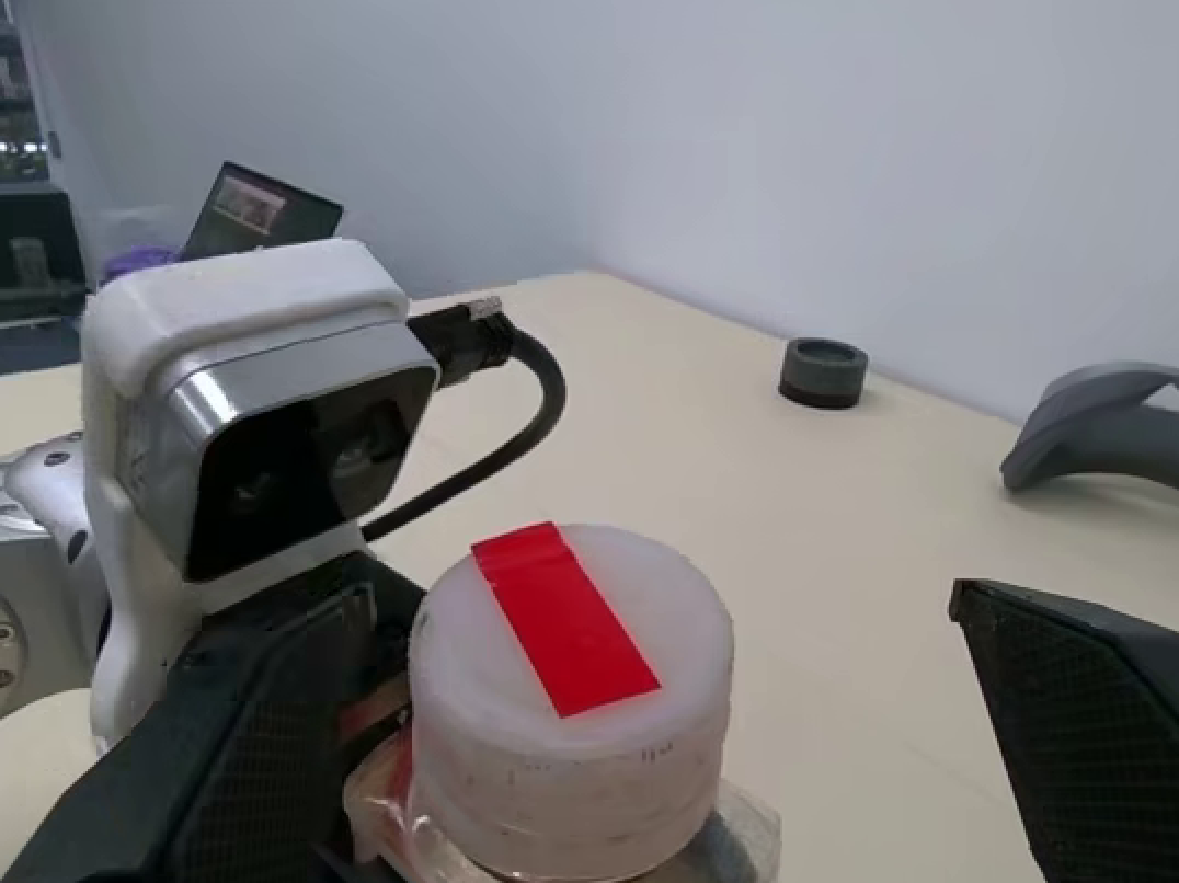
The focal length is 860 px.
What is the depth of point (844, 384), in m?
0.644
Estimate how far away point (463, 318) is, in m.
0.156
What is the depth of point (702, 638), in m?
0.101
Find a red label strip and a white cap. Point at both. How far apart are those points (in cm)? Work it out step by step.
Red label strip: pixel (590, 667), depth ~ 9.8 cm
White cap: pixel (590, 798), depth ~ 9.3 cm
Difference in the image plane ~ 1.4 cm
Depth difference = 9.8 - 9.3 = 0.5 cm
Straight-line distance = sqrt(difference in the image plane**2 + depth difference**2) = sqrt(1.4**2 + 0.5**2) = 1.5 cm
